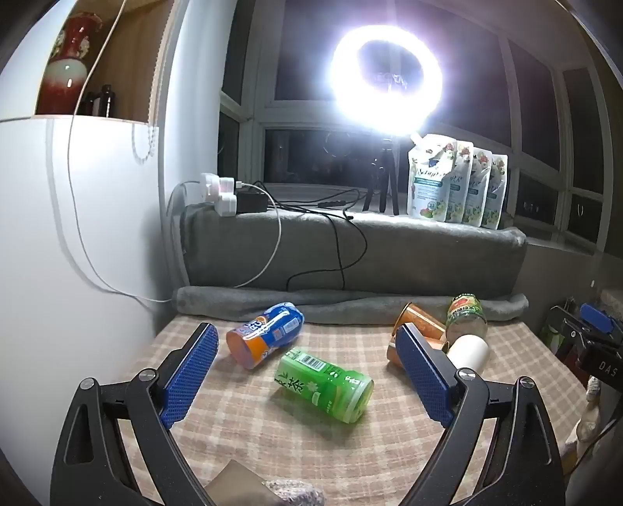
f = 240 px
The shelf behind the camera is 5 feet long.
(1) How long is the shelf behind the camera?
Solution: 5 feet
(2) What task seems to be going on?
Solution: Picking up or sorting containers
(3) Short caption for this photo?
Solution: Robot grippers over a cluttered checked cloth
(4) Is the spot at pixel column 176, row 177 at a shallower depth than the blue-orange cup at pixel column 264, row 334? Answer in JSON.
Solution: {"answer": false}
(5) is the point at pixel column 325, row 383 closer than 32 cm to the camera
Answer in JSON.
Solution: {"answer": true}
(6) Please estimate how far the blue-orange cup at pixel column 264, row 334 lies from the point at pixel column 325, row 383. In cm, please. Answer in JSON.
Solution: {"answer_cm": 11.9}
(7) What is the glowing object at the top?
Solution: A ring light
